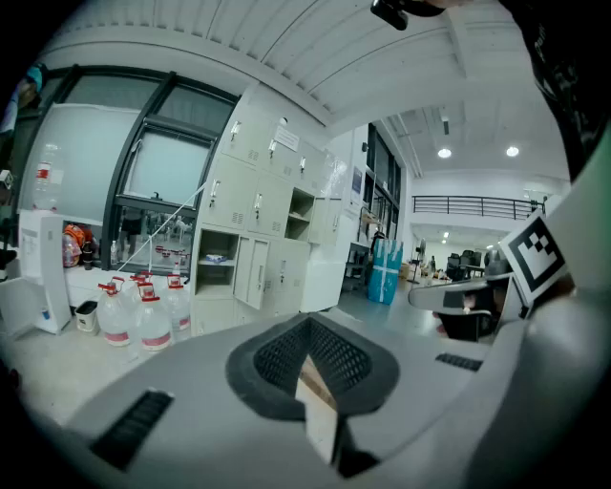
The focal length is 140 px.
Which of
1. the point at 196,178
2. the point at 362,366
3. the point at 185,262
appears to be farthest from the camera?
the point at 185,262

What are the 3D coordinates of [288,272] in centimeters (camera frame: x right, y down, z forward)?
(-14.5, 24.7, 117.0)

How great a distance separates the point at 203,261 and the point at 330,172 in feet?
4.491

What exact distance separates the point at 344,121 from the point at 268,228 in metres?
1.841

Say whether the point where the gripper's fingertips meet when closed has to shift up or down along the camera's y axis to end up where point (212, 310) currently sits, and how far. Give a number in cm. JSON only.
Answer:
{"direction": "down", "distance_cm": 39.4}

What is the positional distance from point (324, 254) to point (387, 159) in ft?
16.854

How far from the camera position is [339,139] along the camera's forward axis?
2047 millimetres

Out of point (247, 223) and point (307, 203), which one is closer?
point (247, 223)

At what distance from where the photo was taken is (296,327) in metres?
0.089

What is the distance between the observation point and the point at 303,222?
1402mm

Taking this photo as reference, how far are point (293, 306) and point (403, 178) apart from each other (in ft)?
22.230

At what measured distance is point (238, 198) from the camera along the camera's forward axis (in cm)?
84.7

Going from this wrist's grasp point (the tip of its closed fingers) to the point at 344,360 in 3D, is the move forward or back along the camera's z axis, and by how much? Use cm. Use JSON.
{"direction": "back", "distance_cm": 4.1}

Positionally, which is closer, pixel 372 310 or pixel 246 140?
pixel 246 140

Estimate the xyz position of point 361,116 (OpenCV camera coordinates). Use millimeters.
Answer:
(700, -1618, 1411)

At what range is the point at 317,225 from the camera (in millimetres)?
1254

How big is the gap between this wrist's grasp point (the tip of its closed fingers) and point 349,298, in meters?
2.004

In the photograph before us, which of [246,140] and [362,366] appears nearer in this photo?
[362,366]

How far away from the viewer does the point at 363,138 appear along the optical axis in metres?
2.533

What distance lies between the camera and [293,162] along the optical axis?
107.5 centimetres

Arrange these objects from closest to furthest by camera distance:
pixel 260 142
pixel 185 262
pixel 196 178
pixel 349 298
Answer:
pixel 260 142 < pixel 196 178 < pixel 185 262 < pixel 349 298

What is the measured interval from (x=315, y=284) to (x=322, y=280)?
8.5 cm

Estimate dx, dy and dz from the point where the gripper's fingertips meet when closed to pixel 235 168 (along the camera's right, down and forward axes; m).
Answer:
(-0.459, -0.528, 0.693)

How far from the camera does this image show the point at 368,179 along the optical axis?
11.164 feet

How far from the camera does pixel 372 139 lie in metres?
3.427

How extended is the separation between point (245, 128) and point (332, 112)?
1.693m

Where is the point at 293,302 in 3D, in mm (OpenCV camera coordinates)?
(-115, 537, 1241)
